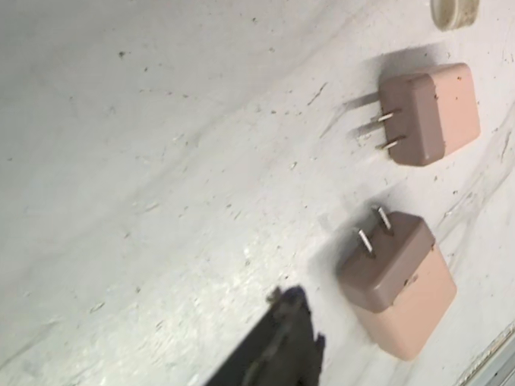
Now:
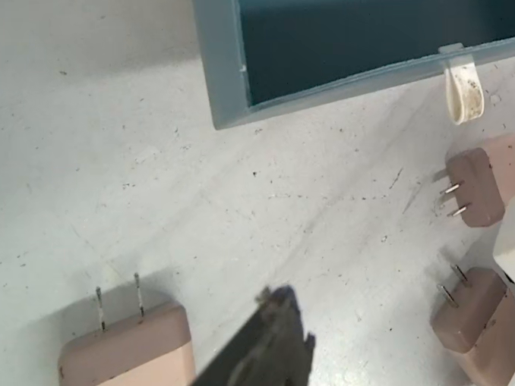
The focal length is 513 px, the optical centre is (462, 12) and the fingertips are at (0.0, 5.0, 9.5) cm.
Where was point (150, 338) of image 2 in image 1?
out of view
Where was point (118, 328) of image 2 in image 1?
out of view
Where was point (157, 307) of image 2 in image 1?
out of view
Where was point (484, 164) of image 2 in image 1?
[427, 93]
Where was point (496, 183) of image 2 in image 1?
[439, 119]
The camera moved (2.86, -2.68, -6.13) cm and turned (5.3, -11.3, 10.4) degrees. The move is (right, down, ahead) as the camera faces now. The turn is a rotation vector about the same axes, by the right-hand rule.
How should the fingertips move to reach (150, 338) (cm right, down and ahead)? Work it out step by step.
Same point in image 1: out of view, so can't triangulate
Depth by eye ≈ 20.1 cm
Right of the camera ≈ -12.4 cm
Down from the camera ≈ 12.0 cm
Offset = (right, down, depth) − fingertips = (-12.4, 12.0, 20.1) − (0.0, 5.0, 9.5) = (-12.4, 7.0, 10.6) cm
Between the fingers? no
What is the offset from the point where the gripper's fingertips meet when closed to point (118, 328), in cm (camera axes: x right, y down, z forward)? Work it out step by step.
Same point in image 1: out of view, so can't triangulate
Depth by eye ≈ 20.2 cm
Right of the camera ≈ -13.7 cm
Down from the camera ≈ 11.7 cm
Offset = (right, down, depth) − fingertips = (-13.7, 11.7, 20.2) − (0.0, 5.0, 9.5) = (-13.7, 6.7, 10.7) cm
Between the fingers? no
